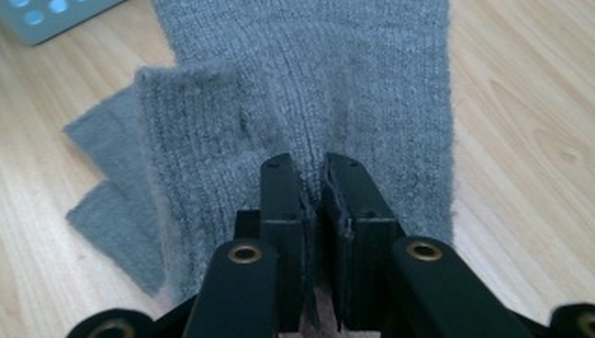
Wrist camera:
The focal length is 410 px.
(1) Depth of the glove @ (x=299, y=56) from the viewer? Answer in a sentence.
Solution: The glove @ (x=299, y=56) lies at roughly 109 mm from the camera.
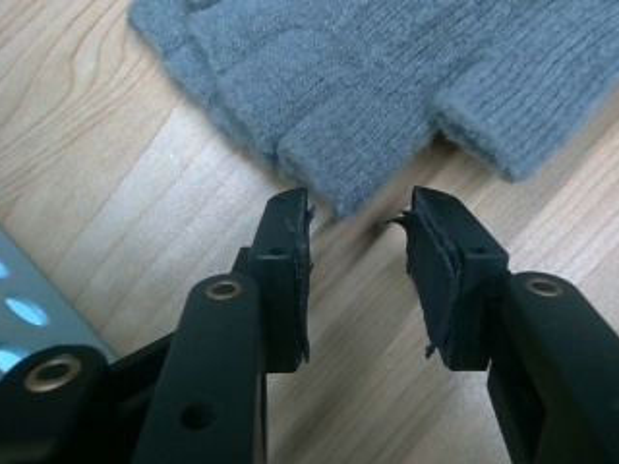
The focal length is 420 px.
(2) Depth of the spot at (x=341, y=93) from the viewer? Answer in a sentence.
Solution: The spot at (x=341, y=93) lies at roughly 105 mm from the camera.
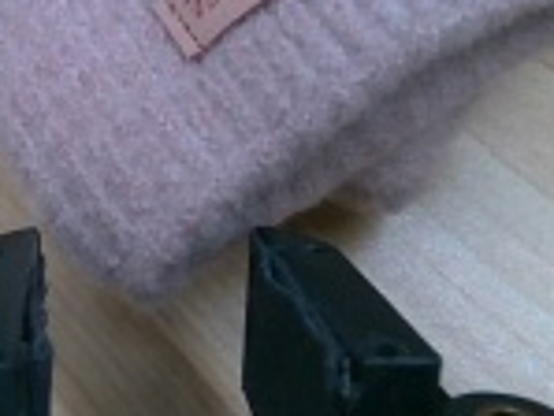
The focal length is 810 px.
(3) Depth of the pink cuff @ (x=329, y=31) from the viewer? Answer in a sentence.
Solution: The pink cuff @ (x=329, y=31) lies at roughly 105 mm from the camera.
